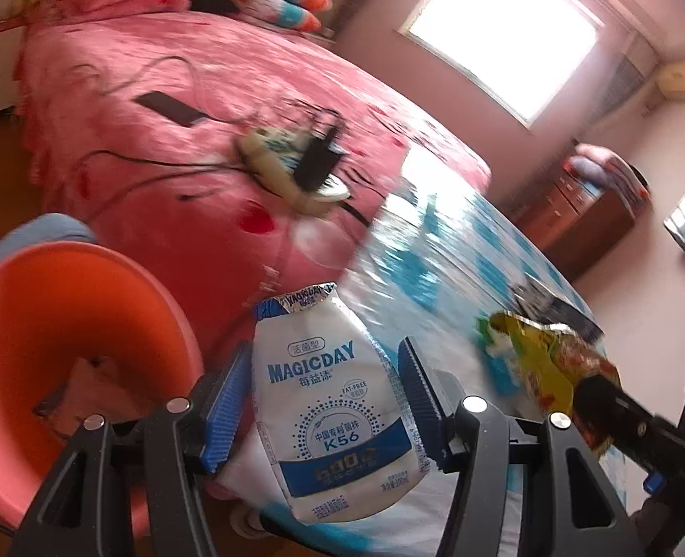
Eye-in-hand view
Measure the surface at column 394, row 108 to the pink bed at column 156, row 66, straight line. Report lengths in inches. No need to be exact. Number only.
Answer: 37
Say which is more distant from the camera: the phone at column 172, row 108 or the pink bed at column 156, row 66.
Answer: pink bed
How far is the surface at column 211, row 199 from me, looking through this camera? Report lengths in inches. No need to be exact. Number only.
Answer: 12
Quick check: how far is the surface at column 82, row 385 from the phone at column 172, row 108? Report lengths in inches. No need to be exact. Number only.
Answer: 17
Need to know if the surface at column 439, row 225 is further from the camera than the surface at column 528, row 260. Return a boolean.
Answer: False
